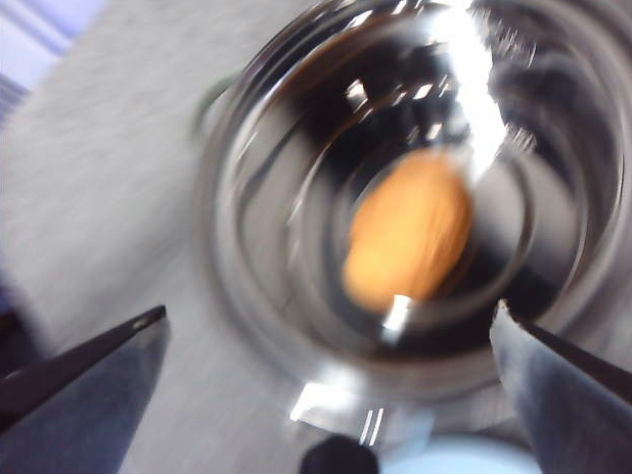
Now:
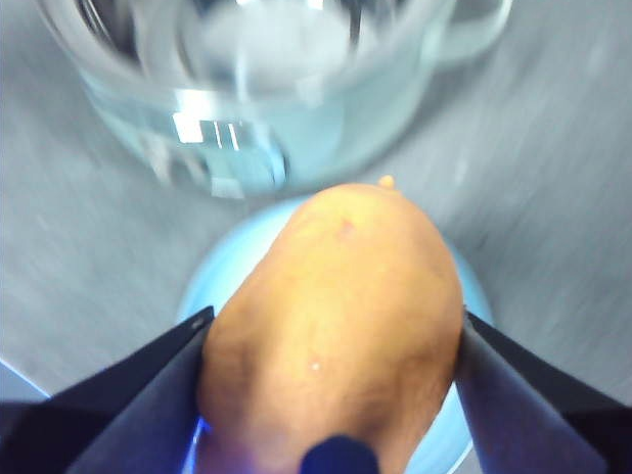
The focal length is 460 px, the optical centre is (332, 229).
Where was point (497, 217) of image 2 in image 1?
out of view
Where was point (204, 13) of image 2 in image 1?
[356, 195]
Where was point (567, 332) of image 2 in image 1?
out of view
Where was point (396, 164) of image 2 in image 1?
hidden
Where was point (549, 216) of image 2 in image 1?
out of view
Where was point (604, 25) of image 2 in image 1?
out of view
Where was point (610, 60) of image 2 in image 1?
out of view
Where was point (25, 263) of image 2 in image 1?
[188, 424]
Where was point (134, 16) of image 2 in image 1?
[287, 220]
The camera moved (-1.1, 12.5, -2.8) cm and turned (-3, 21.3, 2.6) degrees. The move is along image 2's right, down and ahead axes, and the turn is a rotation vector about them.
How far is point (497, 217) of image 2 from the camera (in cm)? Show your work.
In image 1: out of view, so can't triangulate
Depth: about 34.4 cm
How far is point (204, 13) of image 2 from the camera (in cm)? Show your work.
In image 1: (356, 195)
Lens distortion: small
Without the rotation = (356, 195) rotated by (3, -21.3, -2.6) degrees = (177, 171)
Disparity in y = 171 - 13 = 158 px
Pixels from centre = 171 - 229 = -58 px
Depth = (focal length * move down - pixels from centre * move ahead) / disparity = (460 * 12.5 - (-58) * (-2.8)) / 158 = (5750 - 162.4) / 158 = 5587.6 / 158 = 35.4 cm
